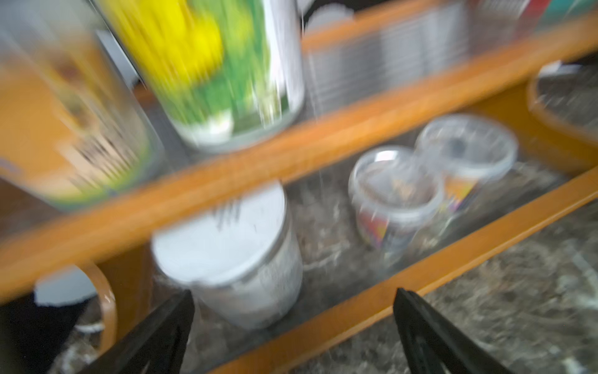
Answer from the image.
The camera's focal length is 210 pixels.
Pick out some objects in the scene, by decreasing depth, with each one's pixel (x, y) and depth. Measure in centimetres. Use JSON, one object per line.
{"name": "small clear plastic container", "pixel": [470, 151], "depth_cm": 17.8}
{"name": "small clear plastic container", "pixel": [393, 194], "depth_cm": 16.3}
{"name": "white lidded jar", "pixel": [242, 258], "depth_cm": 10.6}

